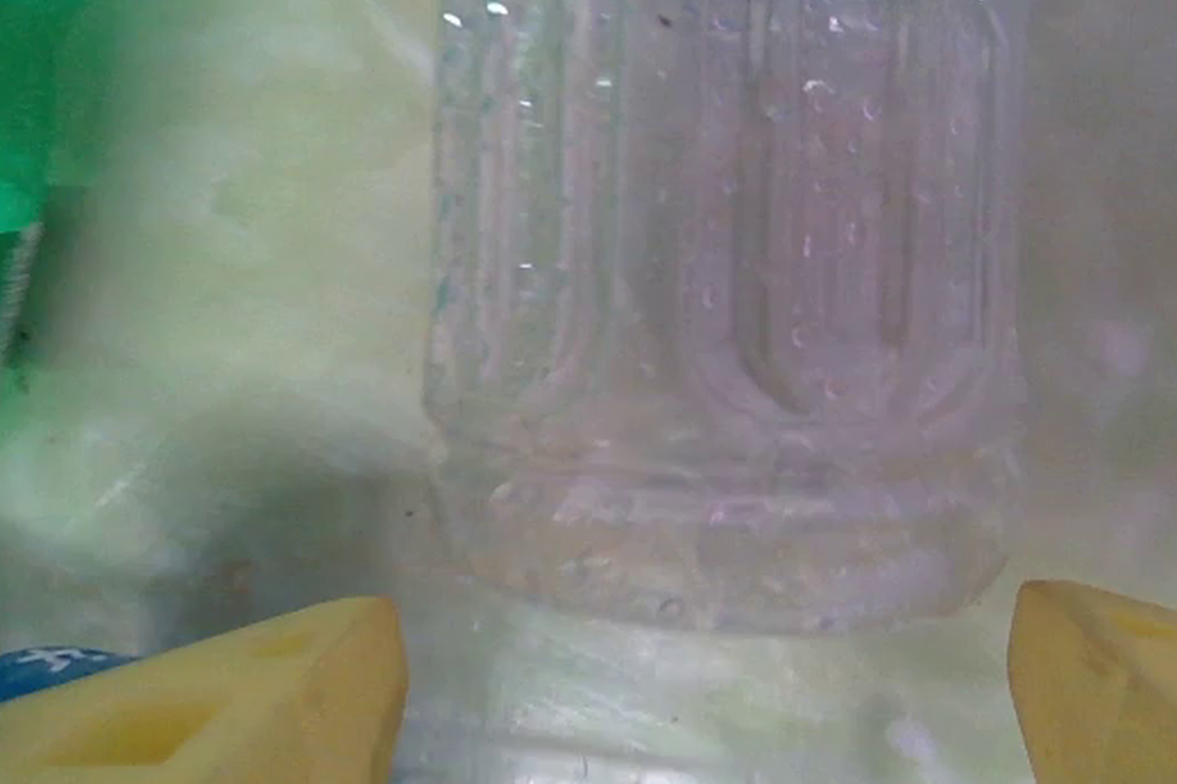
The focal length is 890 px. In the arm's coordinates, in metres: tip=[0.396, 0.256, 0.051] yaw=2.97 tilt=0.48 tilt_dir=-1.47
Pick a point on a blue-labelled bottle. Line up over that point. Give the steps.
Blue-labelled bottle: pixel (724, 399)
Spot straight below the gripper: (739, 544)
Gap right in the picture ≈ 0.006 m
Gap up in the picture ≈ 0.026 m
Picture right, in the arm's axes = (cos(yaw), sin(yaw)) = (cos(2.97), sin(2.97)) = (-0.985, 0.171)
Picture up, in the arm's axes = (-sin(yaw), cos(yaw)) = (-0.171, -0.985)
Move = gap right × picture right + gap up × picture up = 0.006 × (-0.985, 0.171) + 0.026 × (-0.171, -0.985) = (-0.010, -0.025) m
Goal = tip + move = (0.396, 0.256) + (-0.010, -0.025) = (0.386, 0.231) m
Length of the move = √((-0.010)² + (-0.025)²) = 0.027 m
Lined up to begin with (within 0.02 m)? 0.027 ≥ 0.02, so no
